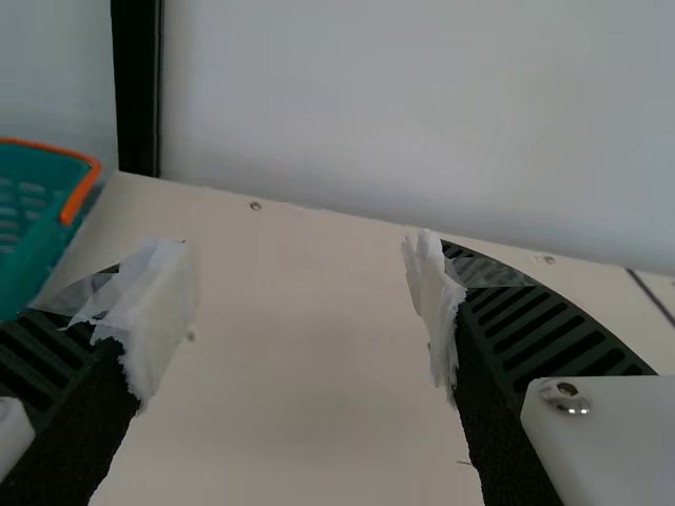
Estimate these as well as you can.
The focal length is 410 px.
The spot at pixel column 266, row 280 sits 17.1 in from the camera.
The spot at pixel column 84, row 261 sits 15.2 in from the camera.
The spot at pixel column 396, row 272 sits 20.0 in from the camera.
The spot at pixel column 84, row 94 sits 19.2 in from the camera.
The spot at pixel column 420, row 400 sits 15.2 in from the camera.
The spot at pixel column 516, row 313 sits 3.5 in from the camera.
